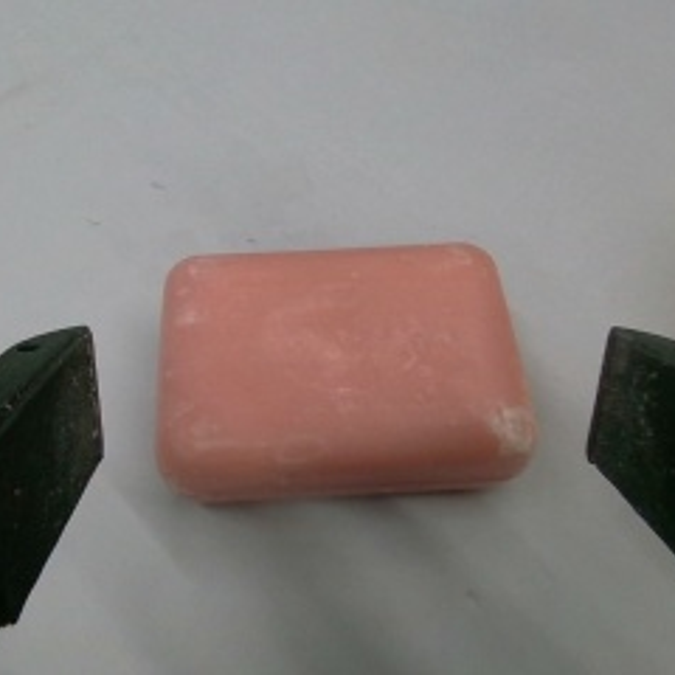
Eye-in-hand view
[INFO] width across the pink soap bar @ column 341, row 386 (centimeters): 7.3
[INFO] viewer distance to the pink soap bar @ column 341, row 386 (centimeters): 12.3
